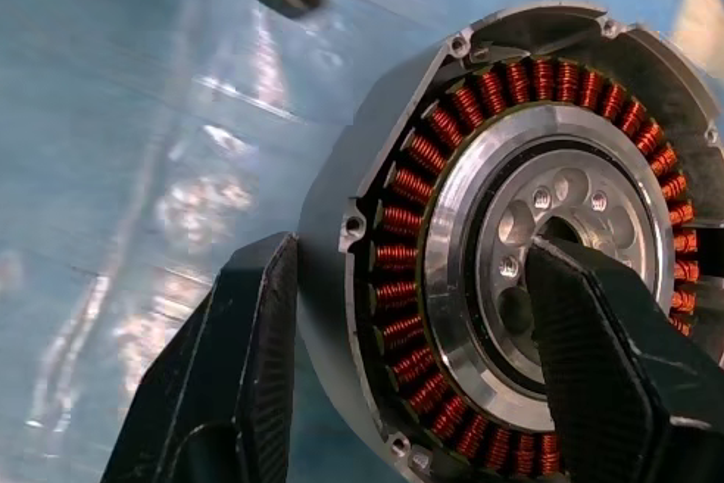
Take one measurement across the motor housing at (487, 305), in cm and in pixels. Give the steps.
Actual size ≈ 9.6 cm
Edges: (369, 445), (690, 65)
Size in pixels = √((690 - 369)² + (445 - 65)²) = 497 px
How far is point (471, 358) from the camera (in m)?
0.100
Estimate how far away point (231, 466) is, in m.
0.062
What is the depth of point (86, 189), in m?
0.118
